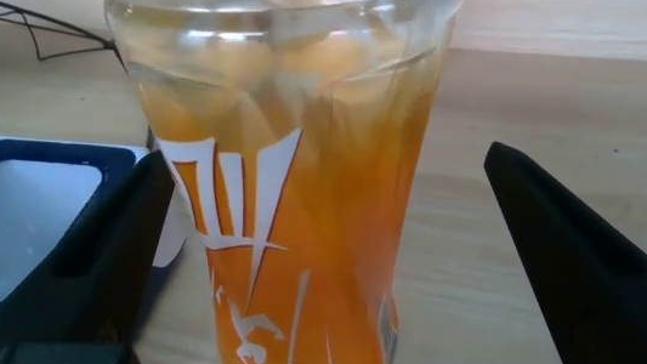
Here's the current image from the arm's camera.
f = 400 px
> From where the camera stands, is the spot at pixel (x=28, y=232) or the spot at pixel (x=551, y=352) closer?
spot at pixel (x=28, y=232)
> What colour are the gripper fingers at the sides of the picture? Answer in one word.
Black
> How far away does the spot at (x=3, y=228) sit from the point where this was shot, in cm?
15.4
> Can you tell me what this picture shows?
A close-up of a clear container with orange-coloured contents and white markings, between two dark gripper fingers, with part of a dark blue and white object at the left.
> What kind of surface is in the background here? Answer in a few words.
Pale, light wood-like surface
